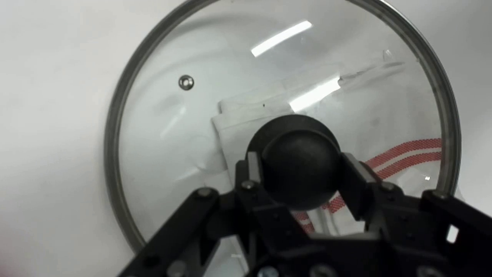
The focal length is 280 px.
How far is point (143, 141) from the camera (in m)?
0.219
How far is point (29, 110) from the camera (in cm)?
19.8
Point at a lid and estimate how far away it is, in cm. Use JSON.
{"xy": [240, 62], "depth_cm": 24.6}
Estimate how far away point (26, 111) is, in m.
0.197
